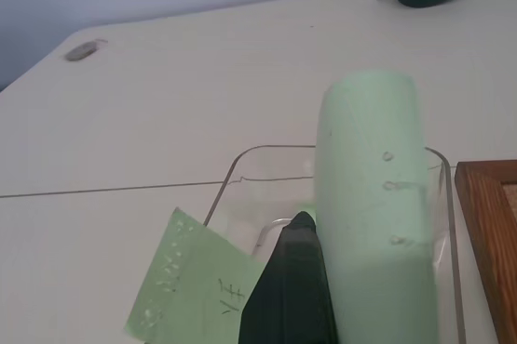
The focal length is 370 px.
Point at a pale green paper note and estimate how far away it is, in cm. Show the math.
Location: (371, 180)
Edge pixels: (321, 242), (430, 235)
Apparent size = √((430 − 321)² + (242 − 235)²) = 109 px
Actual size ≈ 1.9 cm
Depth = focal length × actual size / apparent size = 370 × 1.9 / 109 = 6.4 cm
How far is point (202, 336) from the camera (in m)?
0.148
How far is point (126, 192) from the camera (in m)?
0.258
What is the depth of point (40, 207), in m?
0.266
